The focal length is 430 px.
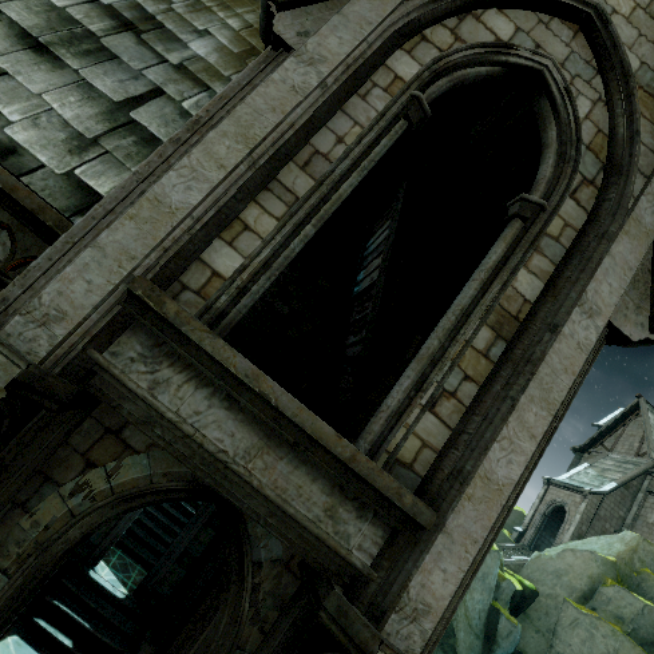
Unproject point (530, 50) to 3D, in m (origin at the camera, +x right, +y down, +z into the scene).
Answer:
(2.36, -3.22, 4.80)

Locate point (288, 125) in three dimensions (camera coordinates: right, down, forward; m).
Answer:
(-0.36, -1.88, 3.89)

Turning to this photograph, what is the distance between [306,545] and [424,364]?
76.1 inches

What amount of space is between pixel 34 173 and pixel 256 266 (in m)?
2.65

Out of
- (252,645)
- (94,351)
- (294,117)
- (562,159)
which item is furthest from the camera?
(562,159)

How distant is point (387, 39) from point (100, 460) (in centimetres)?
523

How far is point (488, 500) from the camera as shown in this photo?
3.76 metres

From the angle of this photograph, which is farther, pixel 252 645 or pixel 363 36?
pixel 252 645

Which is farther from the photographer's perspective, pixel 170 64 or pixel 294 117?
pixel 170 64

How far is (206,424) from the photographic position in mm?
3559

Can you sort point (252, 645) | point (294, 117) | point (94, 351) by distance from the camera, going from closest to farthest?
point (94, 351), point (294, 117), point (252, 645)

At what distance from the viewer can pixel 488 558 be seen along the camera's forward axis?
751 inches

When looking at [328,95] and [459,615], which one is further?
[459,615]

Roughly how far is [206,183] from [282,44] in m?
1.73

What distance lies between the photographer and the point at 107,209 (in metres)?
3.71

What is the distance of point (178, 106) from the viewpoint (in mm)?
5697

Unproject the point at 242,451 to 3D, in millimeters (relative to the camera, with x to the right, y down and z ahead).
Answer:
(-695, 1017, 3591)

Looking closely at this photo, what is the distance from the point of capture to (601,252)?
440 cm

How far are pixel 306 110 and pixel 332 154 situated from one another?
47 centimetres

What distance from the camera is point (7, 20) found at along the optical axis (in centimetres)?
507

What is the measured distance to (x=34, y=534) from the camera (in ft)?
13.8

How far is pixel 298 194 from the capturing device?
4.01 meters

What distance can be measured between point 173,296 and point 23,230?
184cm
